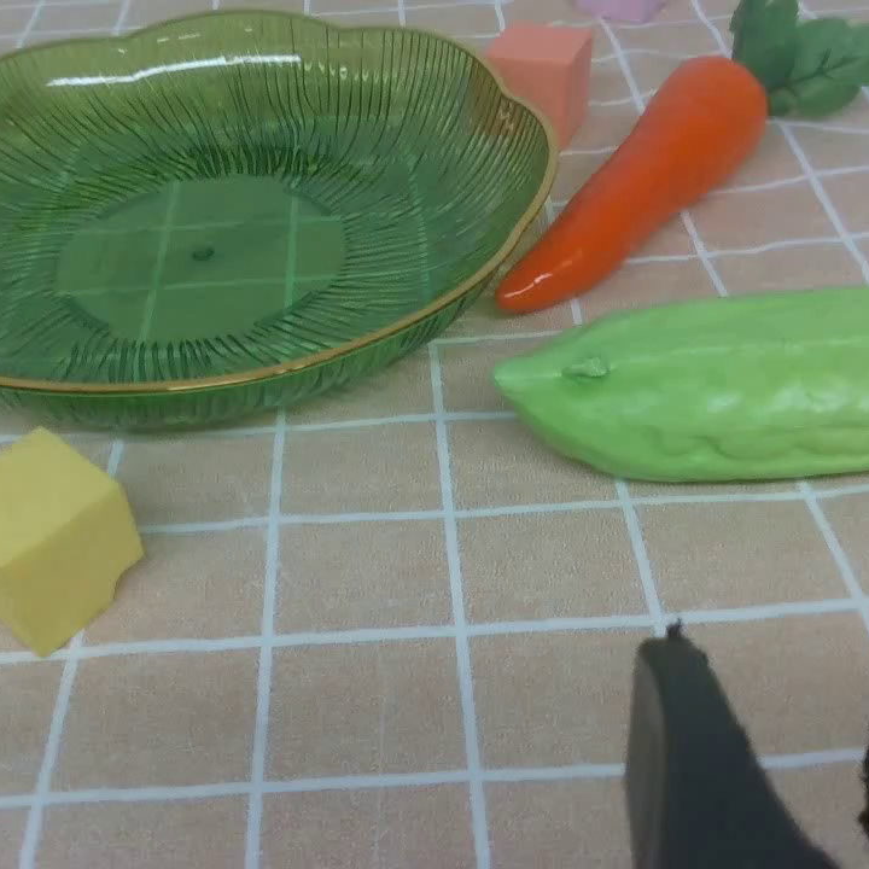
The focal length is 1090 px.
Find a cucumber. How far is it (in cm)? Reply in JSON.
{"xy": [815, 381], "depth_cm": 27.4}
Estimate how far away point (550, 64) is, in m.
0.425
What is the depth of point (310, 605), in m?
0.280
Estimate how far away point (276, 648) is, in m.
0.271
